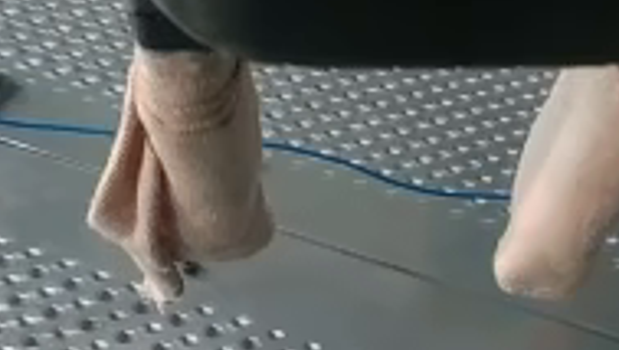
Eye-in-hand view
1. point (90, 312) or point (289, 99) nearer to camera
Point (90, 312)
2. Where along the depth axis is point (456, 106), counting from the camera?
66.2 cm
3. Distance of point (63, 292) from the lens?
52.5 cm
4. For point (325, 145) and point (433, 322), whose distance to the camera is larger?
Point (325, 145)
